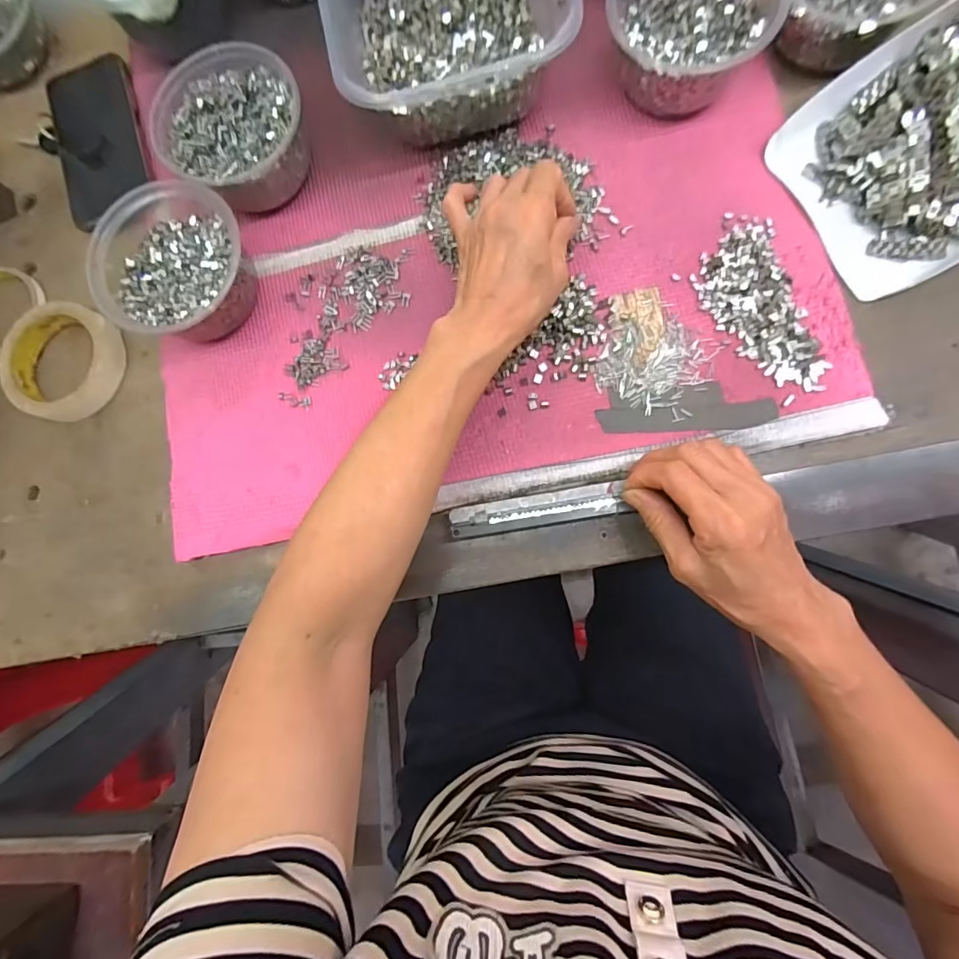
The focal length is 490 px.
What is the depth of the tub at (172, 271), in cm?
38.3
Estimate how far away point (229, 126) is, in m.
0.365
